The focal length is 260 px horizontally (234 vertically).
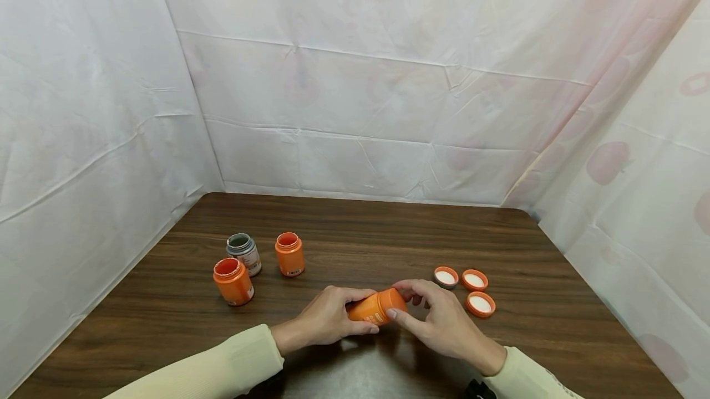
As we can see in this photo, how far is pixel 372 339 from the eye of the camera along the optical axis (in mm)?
452

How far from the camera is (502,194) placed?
0.78m

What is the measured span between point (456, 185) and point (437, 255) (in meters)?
0.25

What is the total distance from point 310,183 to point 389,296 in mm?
465

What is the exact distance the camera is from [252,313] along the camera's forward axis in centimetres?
48.4

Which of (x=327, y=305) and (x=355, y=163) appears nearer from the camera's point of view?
(x=327, y=305)

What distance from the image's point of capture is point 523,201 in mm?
768

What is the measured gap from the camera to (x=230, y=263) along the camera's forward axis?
452mm

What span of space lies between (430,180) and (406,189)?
0.255ft

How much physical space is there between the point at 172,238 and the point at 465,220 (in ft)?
2.53

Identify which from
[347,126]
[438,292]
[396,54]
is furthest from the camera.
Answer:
[347,126]

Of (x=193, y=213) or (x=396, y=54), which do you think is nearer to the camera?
(x=396, y=54)

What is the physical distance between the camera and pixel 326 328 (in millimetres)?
364

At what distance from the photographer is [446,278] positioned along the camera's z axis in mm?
552

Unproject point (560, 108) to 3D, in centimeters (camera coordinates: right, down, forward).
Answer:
(48.7, -24.0, 61.8)

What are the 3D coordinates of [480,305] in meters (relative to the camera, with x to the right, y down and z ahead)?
(0.237, 0.228, 0.497)

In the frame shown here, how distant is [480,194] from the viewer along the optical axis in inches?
30.62

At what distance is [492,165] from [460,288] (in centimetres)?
38.6

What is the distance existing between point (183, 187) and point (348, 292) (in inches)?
22.58

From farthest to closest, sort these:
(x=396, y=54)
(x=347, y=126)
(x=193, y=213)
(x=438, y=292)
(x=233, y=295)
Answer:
(x=193, y=213) > (x=347, y=126) > (x=396, y=54) > (x=233, y=295) > (x=438, y=292)

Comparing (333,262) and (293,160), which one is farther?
(293,160)

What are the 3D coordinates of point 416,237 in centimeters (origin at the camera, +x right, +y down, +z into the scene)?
(15.3, 11.1, 66.8)

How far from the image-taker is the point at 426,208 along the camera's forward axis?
78.5cm
